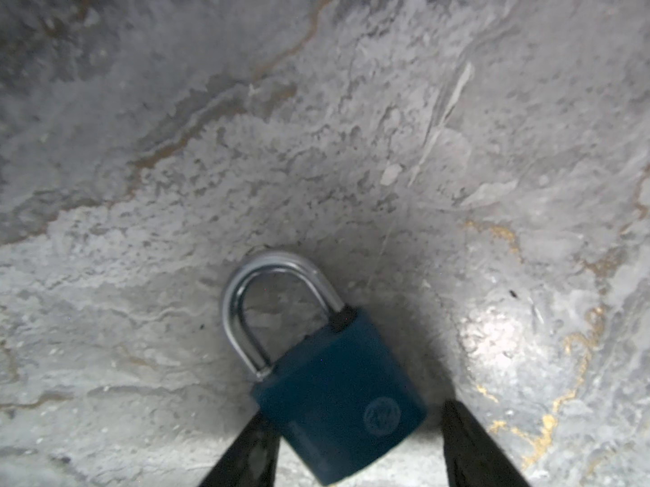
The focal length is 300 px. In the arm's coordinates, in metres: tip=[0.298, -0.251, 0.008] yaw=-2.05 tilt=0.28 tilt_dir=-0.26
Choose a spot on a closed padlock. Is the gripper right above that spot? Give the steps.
Closed padlock: at (322, 383)
Going straight down, the gripper lands at: (360, 426)
Offset right in the image: about -0.009 m
Offset up in the image: about 0.022 m
Image right, in the arm's axes = (cos(yaw), sin(yaw)) = (cos(-2.05), sin(-2.05)) = (-0.461, -0.887)
Image up, in the arm's axes = (-sin(yaw), cos(yaw)) = (0.887, -0.461)
Move = offset right * image right + offset up * image up = -0.009 * (-0.461, -0.887) + 0.022 * (0.887, -0.461) = (0.024, -0.002) m
Target = tip + move = (0.298, -0.251) + (0.024, -0.002) = (0.322, -0.253) m
Distance to move = sqrt(0.024^2 + (-0.002)^2) = 0.024 m
Lined up (within 0.02 m)? 0.024 >= 0.02, so no
